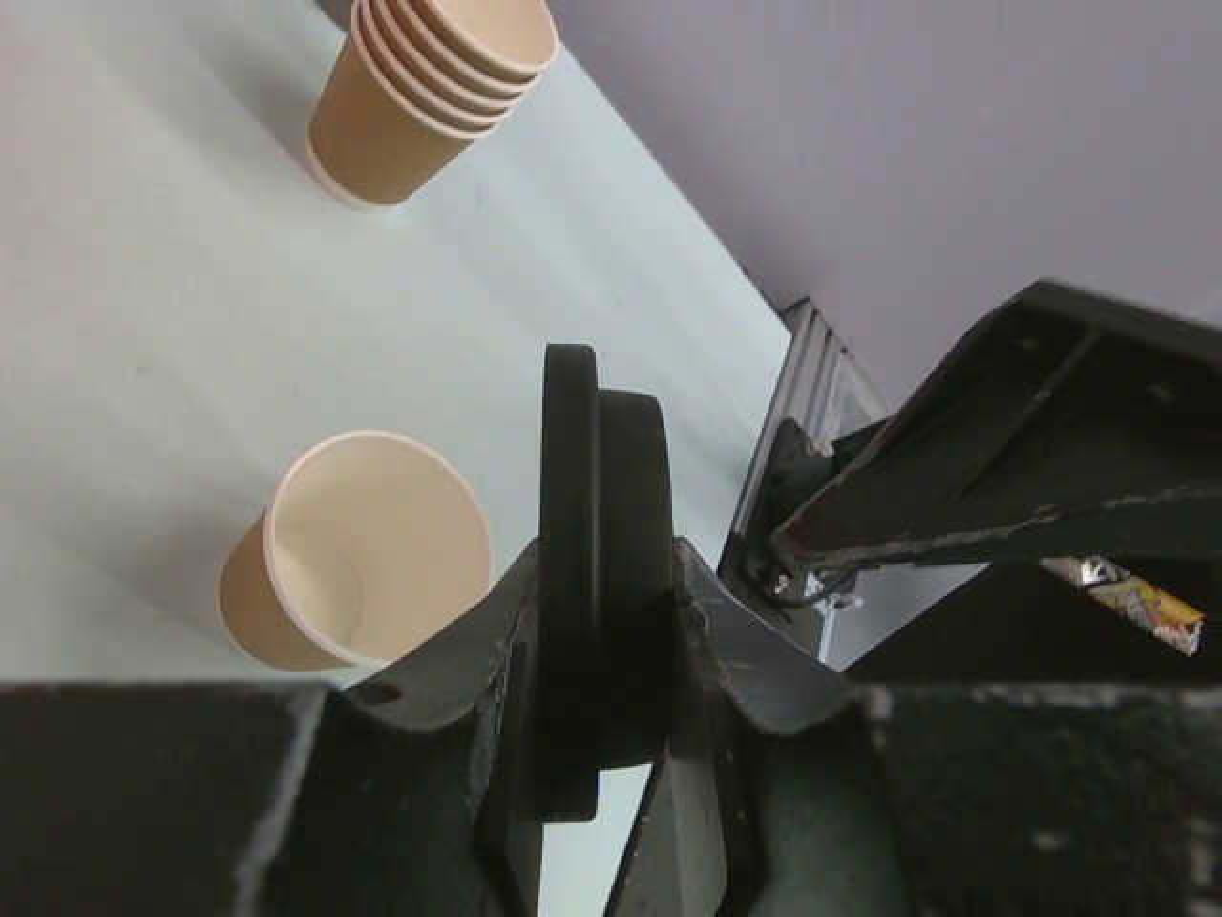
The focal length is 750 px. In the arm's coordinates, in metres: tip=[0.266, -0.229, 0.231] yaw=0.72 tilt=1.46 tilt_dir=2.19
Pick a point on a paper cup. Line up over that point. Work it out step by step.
Paper cup: at (367, 554)
Where the gripper would land: (235, 726)
Gap right in the picture ~ 0.034 m
Gap up in the picture ~ 0.078 m
Picture right, in the arm's axes = (cos(yaw), sin(yaw)) = (cos(0.72), sin(0.72)) = (0.752, 0.659)
Picture up, in the arm's axes = (-sin(yaw), cos(yaw)) = (-0.659, 0.752)
Move = gap right * picture right + gap up * picture up = 0.034 * (0.752, 0.659) + 0.078 * (-0.659, 0.752) = (-0.026, 0.081) m
New position = tip + move = (0.266, -0.229) + (-0.026, 0.081) = (0.240, -0.148) m
Distance to move = sqrt((-0.026)**2 + 0.081**2) = 0.085 m
Lined up before the move (within 0.02 m)? 0.085 >= 0.02, so no
